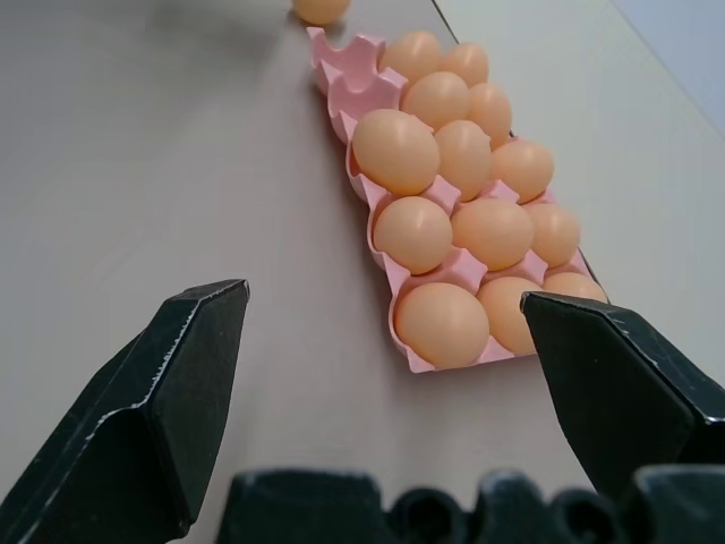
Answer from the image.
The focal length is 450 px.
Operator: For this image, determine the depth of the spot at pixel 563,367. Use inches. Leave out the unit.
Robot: 3.4
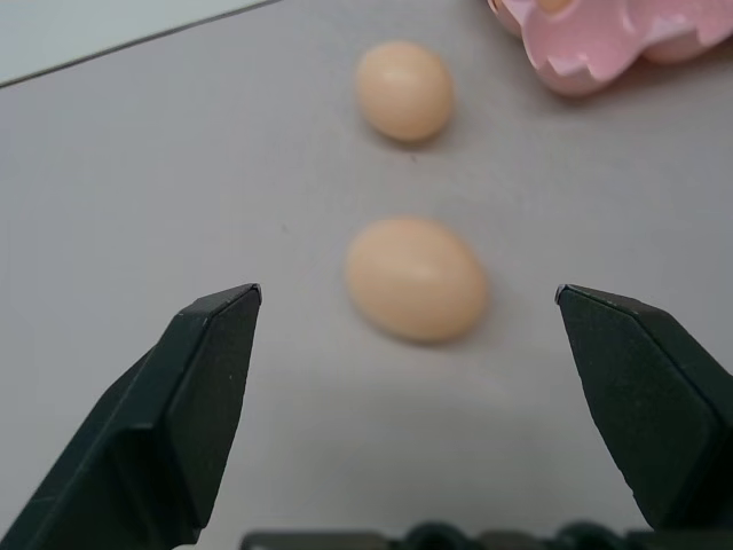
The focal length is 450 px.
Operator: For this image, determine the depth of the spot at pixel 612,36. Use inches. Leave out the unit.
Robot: 7.4
